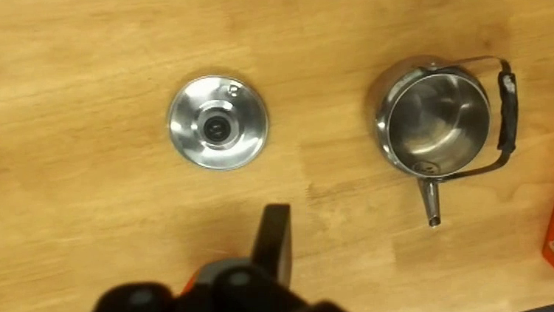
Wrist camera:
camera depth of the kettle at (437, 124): 54.6 centimetres
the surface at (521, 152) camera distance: 55.9 centimetres
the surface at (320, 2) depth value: 50.8 centimetres
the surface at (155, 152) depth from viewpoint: 55.7 centimetres
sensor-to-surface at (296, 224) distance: 58.6 centimetres
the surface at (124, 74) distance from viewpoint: 52.9 centimetres
